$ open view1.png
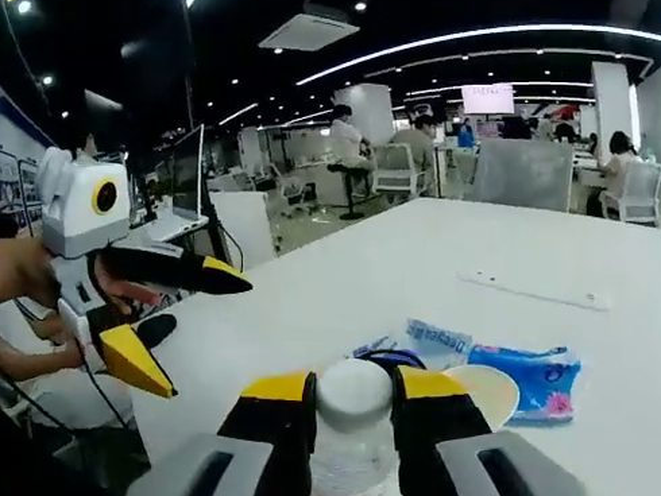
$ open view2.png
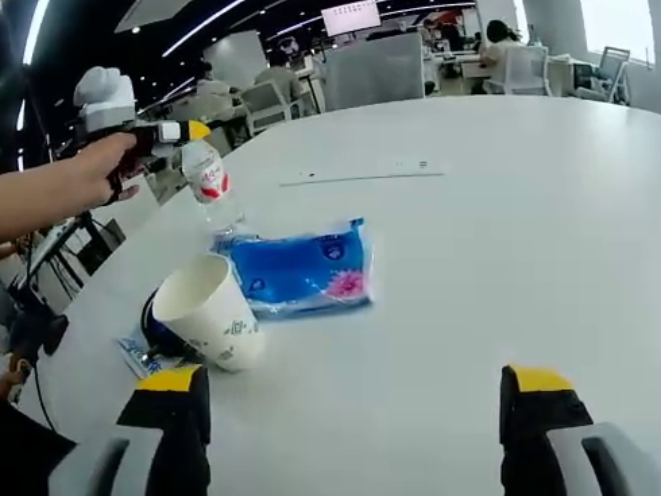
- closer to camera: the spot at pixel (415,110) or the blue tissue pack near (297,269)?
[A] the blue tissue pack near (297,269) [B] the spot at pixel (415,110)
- [A]
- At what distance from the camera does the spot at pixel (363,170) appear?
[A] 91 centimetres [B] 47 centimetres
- [B]
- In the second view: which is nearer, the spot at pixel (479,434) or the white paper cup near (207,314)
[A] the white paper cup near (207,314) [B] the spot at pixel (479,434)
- [B]
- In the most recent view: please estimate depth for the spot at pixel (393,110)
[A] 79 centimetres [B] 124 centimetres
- [A]
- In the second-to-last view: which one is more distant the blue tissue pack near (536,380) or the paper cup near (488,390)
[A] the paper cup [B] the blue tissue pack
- [B]
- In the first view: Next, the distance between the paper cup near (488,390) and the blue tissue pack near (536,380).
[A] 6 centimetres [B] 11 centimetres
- [B]
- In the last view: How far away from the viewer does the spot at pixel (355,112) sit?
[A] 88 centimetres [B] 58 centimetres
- [A]
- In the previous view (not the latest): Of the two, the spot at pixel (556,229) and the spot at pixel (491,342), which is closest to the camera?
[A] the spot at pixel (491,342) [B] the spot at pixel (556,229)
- [A]
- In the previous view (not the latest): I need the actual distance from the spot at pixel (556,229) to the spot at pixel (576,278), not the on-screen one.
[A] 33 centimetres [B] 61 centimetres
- [A]
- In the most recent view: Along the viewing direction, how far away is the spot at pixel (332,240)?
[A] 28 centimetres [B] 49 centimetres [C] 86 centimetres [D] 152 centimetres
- [A]
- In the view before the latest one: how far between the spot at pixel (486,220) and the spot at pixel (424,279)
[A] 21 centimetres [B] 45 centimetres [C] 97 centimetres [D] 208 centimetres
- [B]
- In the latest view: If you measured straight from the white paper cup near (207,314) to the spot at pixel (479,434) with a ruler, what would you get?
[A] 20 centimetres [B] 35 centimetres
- [A]
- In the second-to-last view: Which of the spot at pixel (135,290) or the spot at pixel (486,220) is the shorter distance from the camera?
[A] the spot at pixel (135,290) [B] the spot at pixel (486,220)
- [A]
